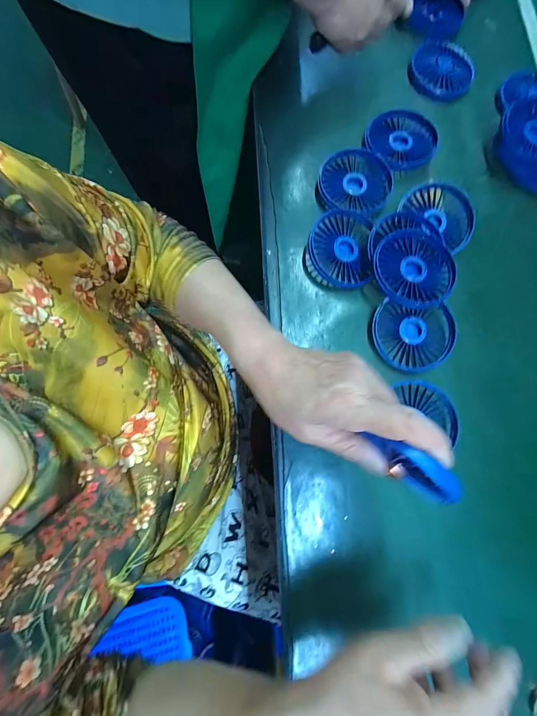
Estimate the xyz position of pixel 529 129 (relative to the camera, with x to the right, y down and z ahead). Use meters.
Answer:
(0.323, -0.283, 0.367)

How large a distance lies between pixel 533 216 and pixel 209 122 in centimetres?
44.4

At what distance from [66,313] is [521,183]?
0.517 meters

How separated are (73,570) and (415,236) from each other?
41.9cm

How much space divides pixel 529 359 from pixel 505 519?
17.9 cm

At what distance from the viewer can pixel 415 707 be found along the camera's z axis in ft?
0.581

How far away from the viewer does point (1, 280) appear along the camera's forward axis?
0.149m

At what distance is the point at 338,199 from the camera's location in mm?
358

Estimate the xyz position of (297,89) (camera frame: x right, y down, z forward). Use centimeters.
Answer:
(4.1, -37.2, 41.0)

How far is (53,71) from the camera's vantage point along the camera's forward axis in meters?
1.214

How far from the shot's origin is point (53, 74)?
1.225 metres

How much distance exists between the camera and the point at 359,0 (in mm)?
313

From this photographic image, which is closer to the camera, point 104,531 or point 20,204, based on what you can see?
point 20,204

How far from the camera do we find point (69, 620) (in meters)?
0.187

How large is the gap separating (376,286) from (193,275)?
20.6cm

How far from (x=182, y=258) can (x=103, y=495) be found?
20.5 centimetres

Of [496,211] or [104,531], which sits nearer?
[104,531]

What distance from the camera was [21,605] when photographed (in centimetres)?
17.4

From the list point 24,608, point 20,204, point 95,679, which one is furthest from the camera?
point 95,679

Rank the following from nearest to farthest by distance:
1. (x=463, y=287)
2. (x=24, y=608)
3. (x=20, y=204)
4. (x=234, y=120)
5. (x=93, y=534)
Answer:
(x=20, y=204)
(x=24, y=608)
(x=93, y=534)
(x=463, y=287)
(x=234, y=120)

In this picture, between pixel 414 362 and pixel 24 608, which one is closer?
pixel 24 608

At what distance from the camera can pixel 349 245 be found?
13.30 inches

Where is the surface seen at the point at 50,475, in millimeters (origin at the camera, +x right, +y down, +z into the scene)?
(-129, 70, 175)
